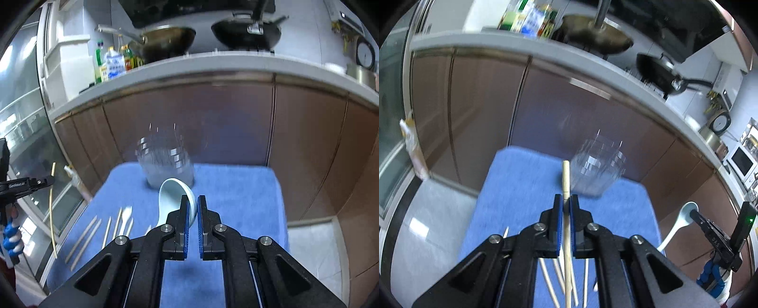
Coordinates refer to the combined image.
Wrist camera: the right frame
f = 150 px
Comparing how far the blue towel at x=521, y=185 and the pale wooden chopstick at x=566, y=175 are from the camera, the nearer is the pale wooden chopstick.
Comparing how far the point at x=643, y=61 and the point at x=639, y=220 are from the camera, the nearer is the point at x=639, y=220.
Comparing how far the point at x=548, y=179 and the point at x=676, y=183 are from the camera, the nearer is the point at x=548, y=179.
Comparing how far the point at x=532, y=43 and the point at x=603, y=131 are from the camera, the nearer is the point at x=532, y=43.
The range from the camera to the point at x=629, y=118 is 40.3 centimetres.
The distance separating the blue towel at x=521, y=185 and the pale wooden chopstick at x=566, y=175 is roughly 27.7 centimetres.
